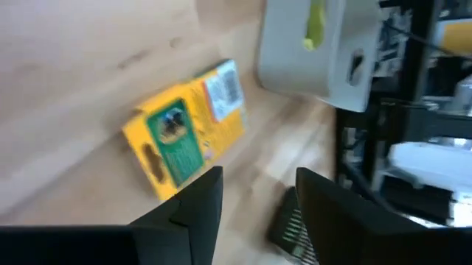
**For the fingertips to meet the yellow-and-green Crayola crayon box at 187,125, what sideways, vertical and forward/back shift is required? Measure in m. A rough figure will do. Positive means right and up and forward.**
-0.05, 0.00, 0.07

**How much farther forward along the gripper's axis is the black basket at 287,235 than the fingertips? Measure in m. A rough figure will do.**
0.16

**How far does the black basket at 287,235 sit to either side of the jaws? Measure in m. A rough figure will do. Count right as positive.**
0.06

**In this camera frame, is the black basket at 287,235 above or below where the gripper is pointing, i.e. should it move up or down?**
down

